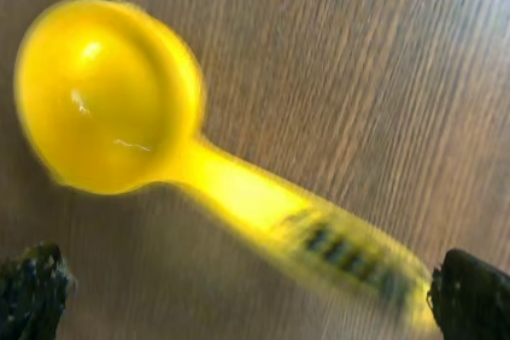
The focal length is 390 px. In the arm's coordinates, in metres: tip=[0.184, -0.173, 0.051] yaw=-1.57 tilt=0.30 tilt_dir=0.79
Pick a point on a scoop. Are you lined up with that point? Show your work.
Scoop: at (109, 88)
Spot straight below the gripper: (289, 176)
Gap right in the image: about -0.076 m
Gap up in the image: about 0.032 m
Image right, in the arm's axes = (cos(yaw), sin(yaw)) = (cos(-1.57), sin(-1.57)) = (0.001, -1.000)
Image up, in the arm's axes = (-sin(yaw), cos(yaw)) = (1.000, 0.001)
Move = gap right * image right + gap up * image up = -0.076 * (0.001, -1.000) + 0.032 * (1.000, 0.001) = (0.032, 0.076) m
Goal = tip + move = (0.184, -0.173) + (0.032, 0.076) = (0.216, -0.097) m
Distance to move = sqrt(0.032^2 + 0.076^2) = 0.082 m
Lined up (within 0.02 m)? 0.082 >= 0.02, so no
